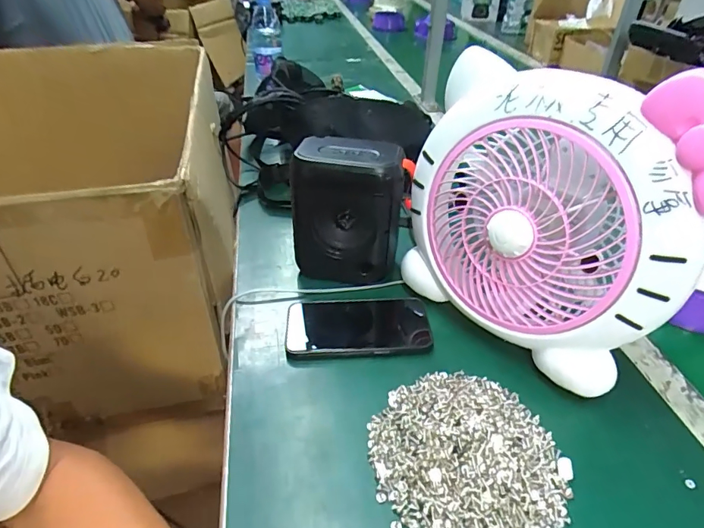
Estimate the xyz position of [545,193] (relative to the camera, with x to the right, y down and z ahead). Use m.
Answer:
(0.155, -0.057, 0.355)

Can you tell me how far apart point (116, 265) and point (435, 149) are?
0.336 m

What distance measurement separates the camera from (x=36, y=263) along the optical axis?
0.426 metres

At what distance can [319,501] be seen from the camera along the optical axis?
1.113 feet

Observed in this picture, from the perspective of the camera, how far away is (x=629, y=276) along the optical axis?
33.5cm

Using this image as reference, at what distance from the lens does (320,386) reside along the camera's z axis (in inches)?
16.63

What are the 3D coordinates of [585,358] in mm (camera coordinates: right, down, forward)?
(206, 83, 391)

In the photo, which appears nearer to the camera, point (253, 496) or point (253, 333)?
point (253, 496)

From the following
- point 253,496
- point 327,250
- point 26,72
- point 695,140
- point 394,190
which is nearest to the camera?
point 695,140

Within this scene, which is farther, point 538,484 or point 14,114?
point 14,114

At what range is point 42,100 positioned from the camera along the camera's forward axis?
82.7 centimetres

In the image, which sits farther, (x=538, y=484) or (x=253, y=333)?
(x=253, y=333)

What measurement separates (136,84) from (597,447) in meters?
0.807

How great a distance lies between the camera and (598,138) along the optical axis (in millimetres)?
325

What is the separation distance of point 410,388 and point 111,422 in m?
0.419

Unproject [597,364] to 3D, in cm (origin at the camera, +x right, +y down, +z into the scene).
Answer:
(21.5, 8.8, 38.9)

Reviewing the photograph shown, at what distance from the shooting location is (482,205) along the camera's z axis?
40.3 cm

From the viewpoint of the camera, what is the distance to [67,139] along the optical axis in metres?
0.885

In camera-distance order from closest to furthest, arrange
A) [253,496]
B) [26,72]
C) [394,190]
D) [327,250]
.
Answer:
[253,496]
[394,190]
[327,250]
[26,72]

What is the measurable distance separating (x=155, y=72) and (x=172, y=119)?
0.345 feet

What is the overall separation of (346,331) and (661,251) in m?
0.364

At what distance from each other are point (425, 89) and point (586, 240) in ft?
2.085

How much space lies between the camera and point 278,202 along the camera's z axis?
659 mm
